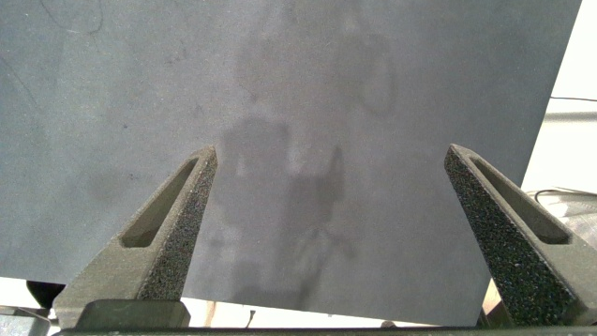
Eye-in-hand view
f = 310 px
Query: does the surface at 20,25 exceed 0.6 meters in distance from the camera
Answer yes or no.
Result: No
